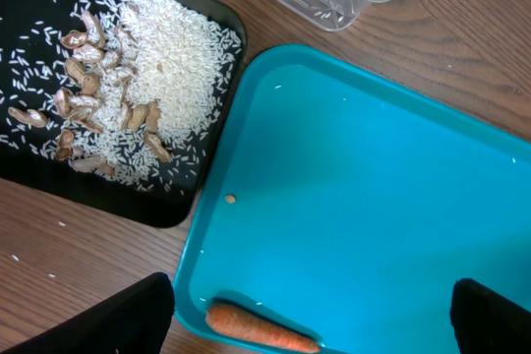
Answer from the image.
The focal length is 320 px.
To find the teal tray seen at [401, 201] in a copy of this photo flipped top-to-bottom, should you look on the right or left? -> right
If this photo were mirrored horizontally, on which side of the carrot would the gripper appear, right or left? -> left
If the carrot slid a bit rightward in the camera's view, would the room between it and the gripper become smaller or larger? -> smaller
